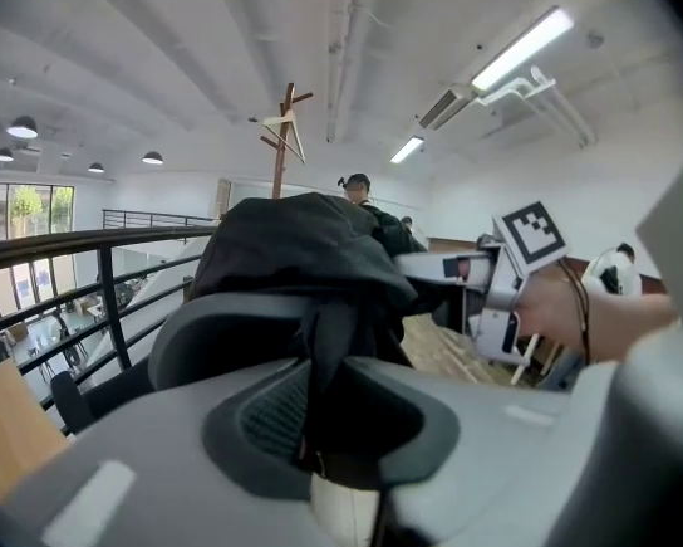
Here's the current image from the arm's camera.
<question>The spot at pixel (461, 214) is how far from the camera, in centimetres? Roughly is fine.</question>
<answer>Depth: 381 cm.</answer>
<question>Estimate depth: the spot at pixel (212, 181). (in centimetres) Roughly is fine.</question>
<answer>It's about 428 cm away.</answer>
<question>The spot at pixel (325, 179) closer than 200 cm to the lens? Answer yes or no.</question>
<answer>no</answer>
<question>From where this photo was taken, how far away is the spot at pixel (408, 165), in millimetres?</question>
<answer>I'd say 4671 mm.</answer>
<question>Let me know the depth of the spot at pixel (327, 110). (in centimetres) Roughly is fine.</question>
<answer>It's roughly 293 cm from the lens.</answer>
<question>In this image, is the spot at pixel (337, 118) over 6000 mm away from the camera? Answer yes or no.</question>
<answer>no</answer>
